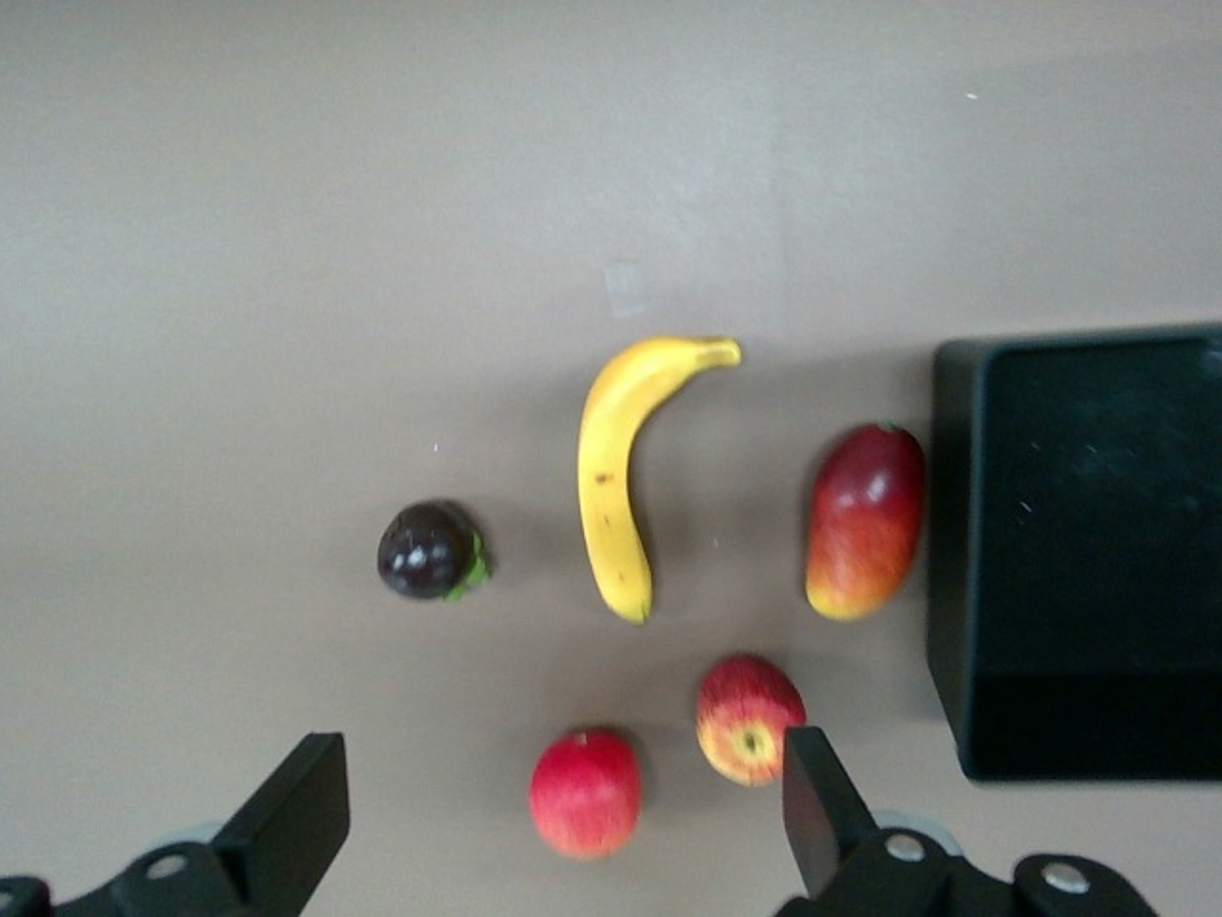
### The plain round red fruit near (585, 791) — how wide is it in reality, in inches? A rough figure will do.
It measures about 3 inches.

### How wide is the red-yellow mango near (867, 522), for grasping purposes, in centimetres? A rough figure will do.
The red-yellow mango near (867, 522): about 6 centimetres.

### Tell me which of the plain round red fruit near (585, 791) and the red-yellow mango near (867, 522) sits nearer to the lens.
The nearer one is the red-yellow mango.

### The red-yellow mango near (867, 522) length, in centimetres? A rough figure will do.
around 11 centimetres

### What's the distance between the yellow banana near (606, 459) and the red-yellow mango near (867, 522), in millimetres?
Roughly 152 millimetres in a straight line.

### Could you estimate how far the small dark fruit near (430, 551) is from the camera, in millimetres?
I'd say 452 millimetres.

